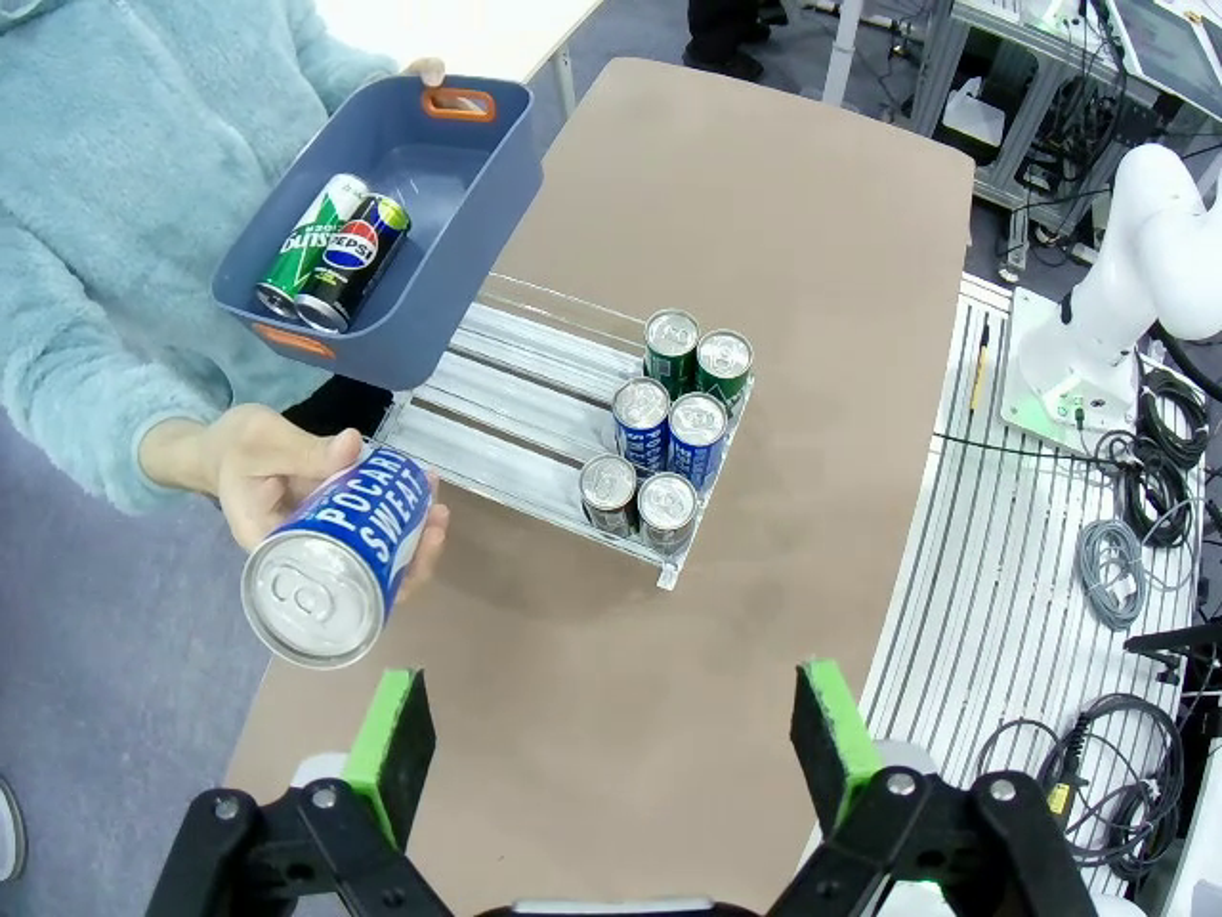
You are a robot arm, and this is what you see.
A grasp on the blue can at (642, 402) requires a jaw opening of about 4.4 cm.
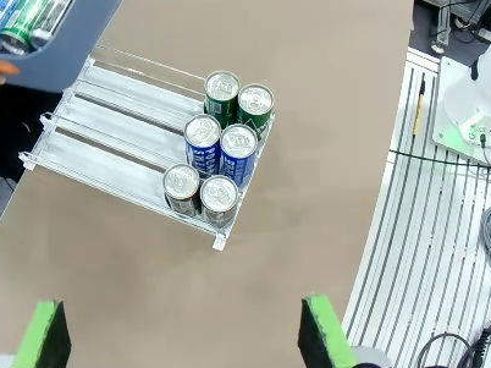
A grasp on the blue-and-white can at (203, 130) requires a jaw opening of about 4.3 cm.
